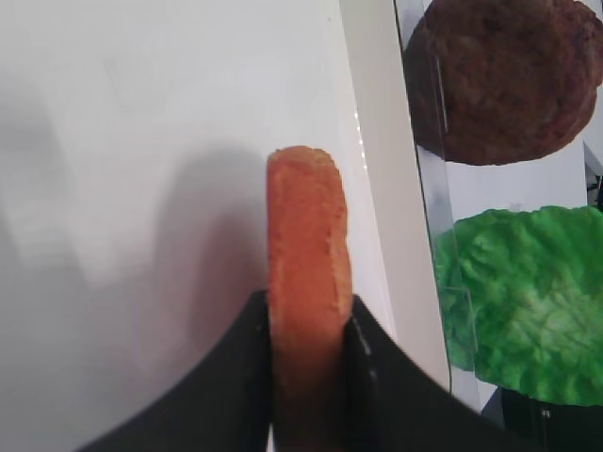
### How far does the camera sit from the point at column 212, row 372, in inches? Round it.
The camera is 3 inches from the point at column 212, row 372.

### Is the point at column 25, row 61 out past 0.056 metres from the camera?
Yep

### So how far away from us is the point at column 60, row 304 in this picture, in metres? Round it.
That's 0.13 metres.

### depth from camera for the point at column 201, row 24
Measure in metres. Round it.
It's about 0.16 metres away.

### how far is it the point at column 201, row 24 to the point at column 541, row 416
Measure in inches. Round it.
Roughly 17 inches in a straight line.

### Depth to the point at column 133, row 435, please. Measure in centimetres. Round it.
The depth is 6 centimetres.

